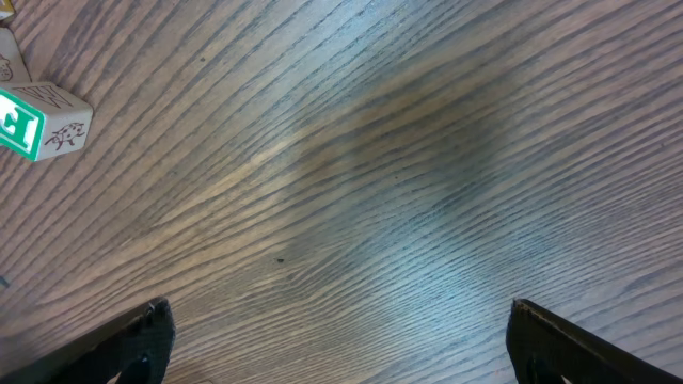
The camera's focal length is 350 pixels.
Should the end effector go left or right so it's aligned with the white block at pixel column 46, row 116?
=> I'm going with left.
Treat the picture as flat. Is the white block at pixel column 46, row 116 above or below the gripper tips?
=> In the picture, the white block at pixel column 46, row 116 is above the gripper tips.
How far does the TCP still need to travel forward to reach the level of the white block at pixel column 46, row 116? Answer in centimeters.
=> 9.9 cm or so.
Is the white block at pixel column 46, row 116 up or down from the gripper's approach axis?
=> Shift up.
